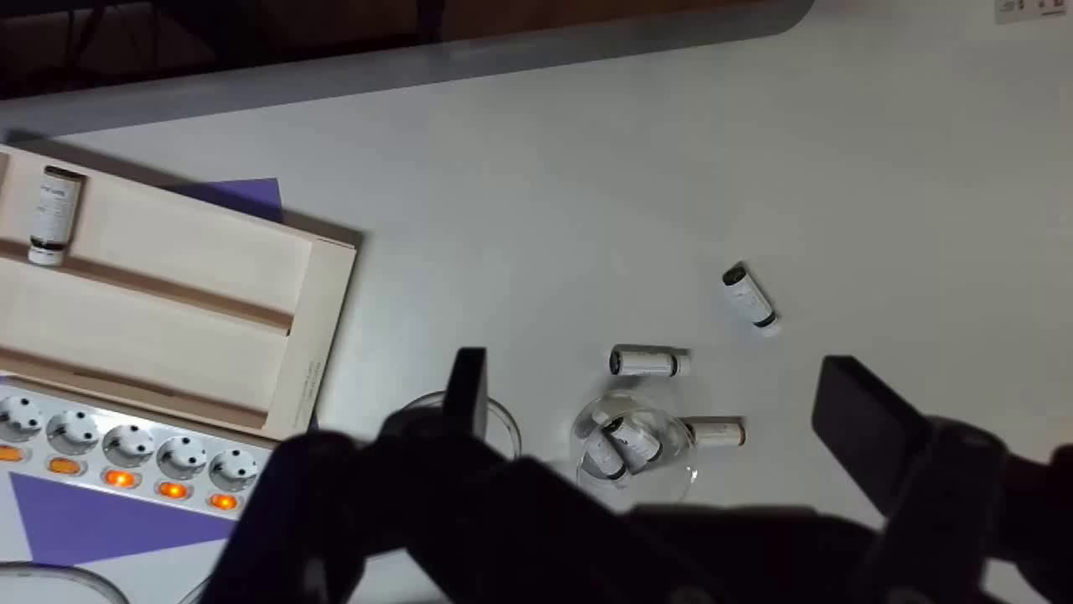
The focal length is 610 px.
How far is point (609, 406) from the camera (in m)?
0.620
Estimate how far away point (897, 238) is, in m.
0.644
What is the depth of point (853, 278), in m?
0.646
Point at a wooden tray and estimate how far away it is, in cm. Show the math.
Position in the image: (177, 324)
Edges: (123, 403), (179, 196)
Apparent span = √((179 − 123)² + (403 − 196)²) = 214 px
Real span ≈ 18.2 cm
Distance from the camera = focal length × real span ÷ apparent span = 610 × 18.2 ÷ 214 = 51.9 cm
